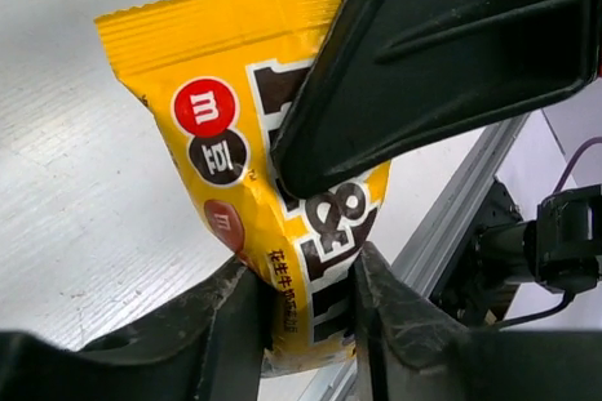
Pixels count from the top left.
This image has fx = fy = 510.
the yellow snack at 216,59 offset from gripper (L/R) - 0.017 m left
